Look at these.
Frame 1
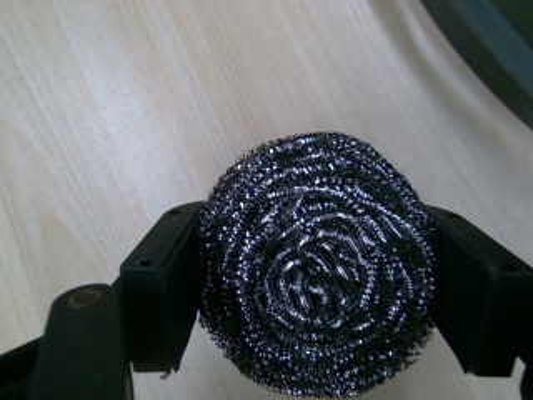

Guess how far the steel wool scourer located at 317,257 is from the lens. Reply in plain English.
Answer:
As far as I can tell, the steel wool scourer located at 317,257 is 65 millimeters from the camera.
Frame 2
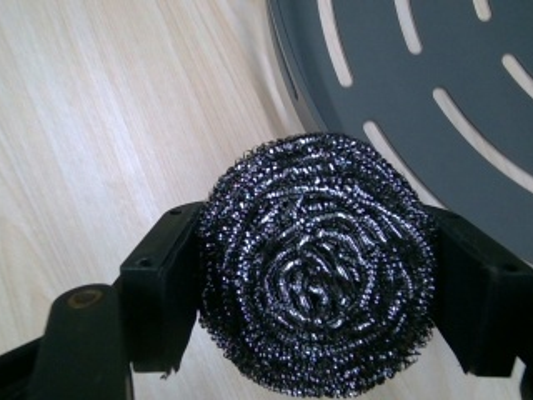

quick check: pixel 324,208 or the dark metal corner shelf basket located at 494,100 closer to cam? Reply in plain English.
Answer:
In the depth comparison of pixel 324,208 and the dark metal corner shelf basket located at 494,100, the closer one is pixel 324,208.
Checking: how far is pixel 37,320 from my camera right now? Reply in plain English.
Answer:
Pixel 37,320 lies at roughly 190 millimeters from the camera.
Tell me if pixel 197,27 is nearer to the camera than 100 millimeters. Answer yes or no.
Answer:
No.
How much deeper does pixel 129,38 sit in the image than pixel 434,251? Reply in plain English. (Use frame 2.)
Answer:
From the camera, pixel 129,38 is more distant than pixel 434,251 by 123 millimeters.
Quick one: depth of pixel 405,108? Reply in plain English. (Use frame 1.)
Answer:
Pixel 405,108 has a depth from the camera of 132 millimeters.
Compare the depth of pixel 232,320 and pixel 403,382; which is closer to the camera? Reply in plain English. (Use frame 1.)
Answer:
When pixel 232,320 and pixel 403,382 are compared by distance to the camera, the closer is pixel 232,320.
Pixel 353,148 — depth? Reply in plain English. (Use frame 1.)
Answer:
The camera is separated from pixel 353,148 by 72 millimeters.
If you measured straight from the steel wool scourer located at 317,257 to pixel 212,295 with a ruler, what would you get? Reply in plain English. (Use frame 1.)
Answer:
The segment joining the steel wool scourer located at 317,257 and pixel 212,295 has a length of 23 millimeters.
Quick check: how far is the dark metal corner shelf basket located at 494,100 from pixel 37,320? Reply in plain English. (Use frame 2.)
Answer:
A straight line from the dark metal corner shelf basket located at 494,100 to pixel 37,320 would be 264 millimeters long.
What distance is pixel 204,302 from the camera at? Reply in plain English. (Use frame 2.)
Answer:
Pixel 204,302 appears at a camera distance of 75 millimeters.
